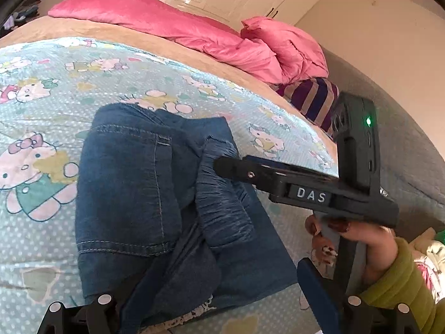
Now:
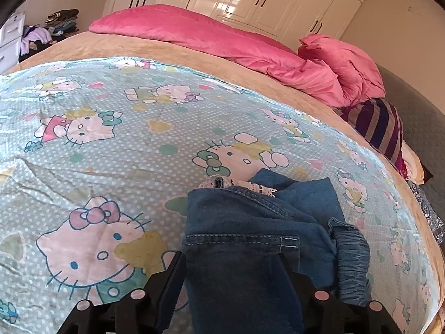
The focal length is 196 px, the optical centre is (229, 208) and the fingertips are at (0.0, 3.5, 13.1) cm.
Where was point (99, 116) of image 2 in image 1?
[42, 82]
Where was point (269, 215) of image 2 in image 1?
[150, 123]
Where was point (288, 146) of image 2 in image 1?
[197, 101]
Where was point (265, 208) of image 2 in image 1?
[148, 119]
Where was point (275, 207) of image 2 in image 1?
[157, 119]
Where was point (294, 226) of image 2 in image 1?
[169, 131]
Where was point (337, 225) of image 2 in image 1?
[210, 140]
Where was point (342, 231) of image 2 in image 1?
[213, 144]
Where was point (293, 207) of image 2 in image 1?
[174, 125]
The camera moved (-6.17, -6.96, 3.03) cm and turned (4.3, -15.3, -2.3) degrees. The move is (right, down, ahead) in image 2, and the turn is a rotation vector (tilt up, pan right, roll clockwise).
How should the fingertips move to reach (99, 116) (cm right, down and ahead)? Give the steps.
Match in image 1: (42, 82)
Lens distortion: too large to triangulate
Estimated depth ≈ 19.3 cm
Right of the camera ≈ -17.1 cm
Down from the camera ≈ -12.1 cm
Offset = (right, down, depth) - fingertips = (-17.1, -12.1, 19.3) - (0.0, 3.5, 13.1) = (-17.1, -15.6, 6.2) cm
Between the fingers? no
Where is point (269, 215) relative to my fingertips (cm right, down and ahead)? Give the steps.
Match in image 1: (150, 123)
Lens distortion: too large to triangulate
Estimated depth ≈ 14.6 cm
Right of the camera = (x - centre x) * depth / focal length = (269 - 229) * 14.6 / 196 = 3.0 cm
Down from the camera = (y - centre y) * depth / focal length = (215 - 208) * 14.6 / 196 = 0.5 cm
Offset = (right, down, depth) - fingertips = (3.0, 0.5, 14.6) - (0.0, 3.5, 13.1) = (3.0, -3.0, 1.5) cm
Between the fingers? no
